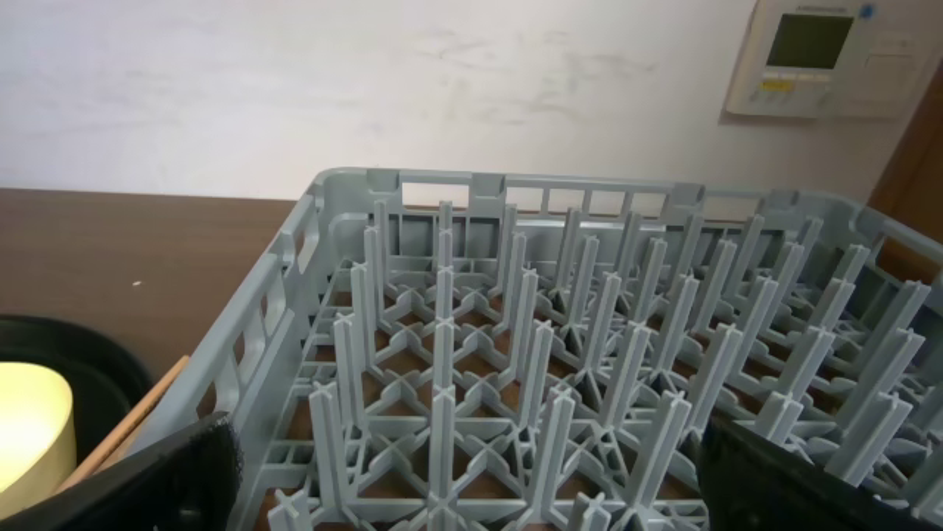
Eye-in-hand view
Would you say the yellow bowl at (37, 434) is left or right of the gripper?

That's left.

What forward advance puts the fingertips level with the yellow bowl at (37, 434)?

Roughly 4.2 in ahead of the tips.

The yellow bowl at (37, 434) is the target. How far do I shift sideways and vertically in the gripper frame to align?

It's 8.5 in to the left and 4.2 in down in the gripper's frame.

